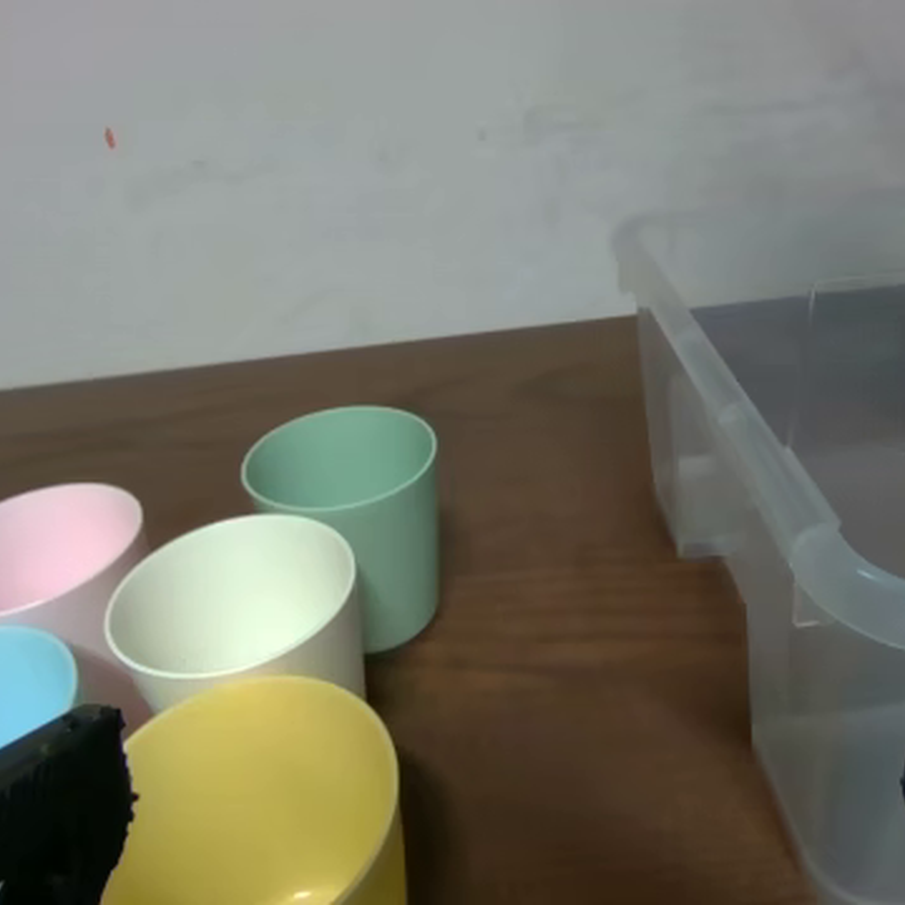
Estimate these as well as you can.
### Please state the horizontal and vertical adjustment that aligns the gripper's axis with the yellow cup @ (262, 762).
2.6 inches to the left and 4.1 inches down

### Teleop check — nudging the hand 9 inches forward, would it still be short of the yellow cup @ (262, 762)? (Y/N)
N

